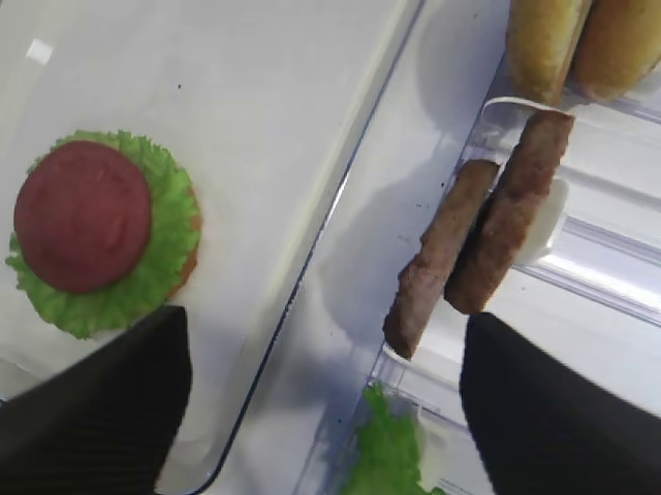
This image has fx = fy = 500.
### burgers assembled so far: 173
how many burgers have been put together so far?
173 burgers

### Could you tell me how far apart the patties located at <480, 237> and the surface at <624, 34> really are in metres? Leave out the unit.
0.102

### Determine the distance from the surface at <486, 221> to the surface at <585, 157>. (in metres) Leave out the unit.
0.121

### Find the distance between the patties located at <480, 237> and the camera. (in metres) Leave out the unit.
0.178

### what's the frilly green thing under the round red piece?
it looks like a piece of lettuce.

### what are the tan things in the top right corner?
burger buns

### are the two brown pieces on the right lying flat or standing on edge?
they're standing on edge.

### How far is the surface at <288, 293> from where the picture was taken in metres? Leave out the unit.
0.282

